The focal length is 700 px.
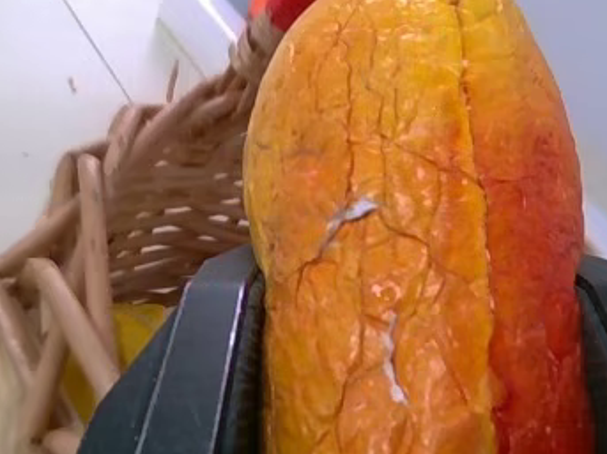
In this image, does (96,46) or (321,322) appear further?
(96,46)

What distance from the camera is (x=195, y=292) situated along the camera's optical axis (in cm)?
7.6

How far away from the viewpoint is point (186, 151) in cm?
18.0

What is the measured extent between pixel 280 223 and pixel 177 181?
109 mm

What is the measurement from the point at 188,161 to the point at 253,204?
0.103 m

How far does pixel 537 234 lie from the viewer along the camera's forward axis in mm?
70

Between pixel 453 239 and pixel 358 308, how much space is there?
11mm

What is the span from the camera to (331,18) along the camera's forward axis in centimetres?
8.7

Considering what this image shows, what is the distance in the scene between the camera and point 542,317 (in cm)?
6.6

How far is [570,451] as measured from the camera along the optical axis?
0.209ft

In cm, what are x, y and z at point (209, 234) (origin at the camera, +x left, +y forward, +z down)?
(2.7, 20.3, 0.2)

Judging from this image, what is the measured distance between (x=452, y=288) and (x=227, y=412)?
2.3 centimetres

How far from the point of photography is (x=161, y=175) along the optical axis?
173 mm

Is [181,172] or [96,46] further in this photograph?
[96,46]

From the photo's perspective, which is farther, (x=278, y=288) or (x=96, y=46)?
(x=96, y=46)

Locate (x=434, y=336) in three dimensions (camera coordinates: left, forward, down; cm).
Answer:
(-1.2, 6.2, 1.0)

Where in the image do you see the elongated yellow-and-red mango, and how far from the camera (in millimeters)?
(404,299), 64 millimeters

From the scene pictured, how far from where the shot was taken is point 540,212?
0.233 feet
